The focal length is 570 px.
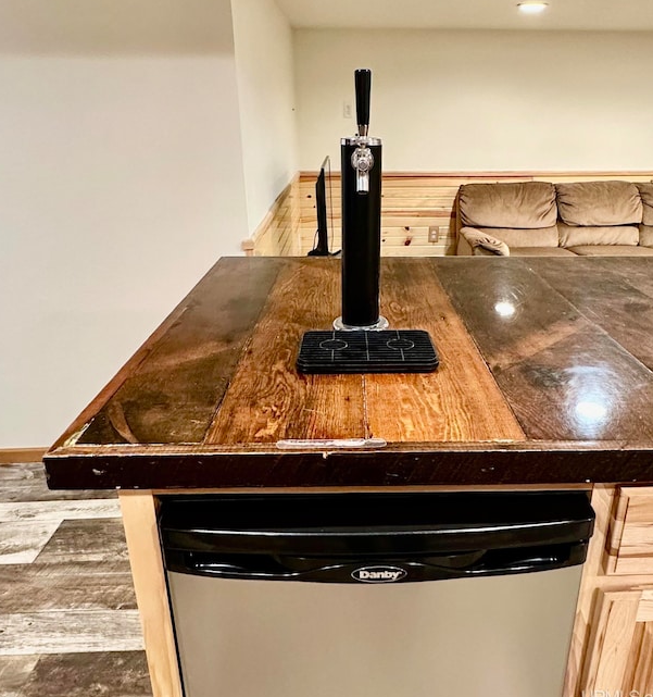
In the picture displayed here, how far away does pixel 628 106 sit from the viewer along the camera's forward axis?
13.8 feet

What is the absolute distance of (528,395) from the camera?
0.80 m

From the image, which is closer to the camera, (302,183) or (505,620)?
(505,620)

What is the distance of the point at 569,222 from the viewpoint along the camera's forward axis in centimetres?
405

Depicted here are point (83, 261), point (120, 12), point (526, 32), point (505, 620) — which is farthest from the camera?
point (526, 32)

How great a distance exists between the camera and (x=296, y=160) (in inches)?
165

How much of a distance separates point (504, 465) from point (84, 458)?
511mm

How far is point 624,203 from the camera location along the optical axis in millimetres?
4025

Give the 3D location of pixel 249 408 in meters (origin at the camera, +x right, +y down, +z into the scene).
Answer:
(-0.11, 0.08, 0.79)

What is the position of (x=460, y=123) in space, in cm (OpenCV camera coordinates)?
(101, -170, 429)

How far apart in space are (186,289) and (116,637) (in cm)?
119

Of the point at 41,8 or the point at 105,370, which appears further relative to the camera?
the point at 105,370

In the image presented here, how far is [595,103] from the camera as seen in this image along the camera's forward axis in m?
4.22

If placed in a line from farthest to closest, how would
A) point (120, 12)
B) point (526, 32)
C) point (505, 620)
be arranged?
point (526, 32) > point (120, 12) > point (505, 620)

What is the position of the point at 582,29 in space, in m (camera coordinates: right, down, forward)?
(1.79, -2.22, 3.93)

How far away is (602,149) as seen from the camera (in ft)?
14.2

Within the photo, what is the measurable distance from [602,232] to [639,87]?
3.77 ft

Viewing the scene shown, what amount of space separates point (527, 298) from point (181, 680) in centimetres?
96

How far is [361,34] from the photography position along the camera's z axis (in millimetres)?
4070

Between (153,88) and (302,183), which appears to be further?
(302,183)

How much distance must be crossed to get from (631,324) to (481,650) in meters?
0.64

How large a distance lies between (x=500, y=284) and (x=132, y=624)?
140 centimetres

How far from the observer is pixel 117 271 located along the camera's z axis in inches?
85.5
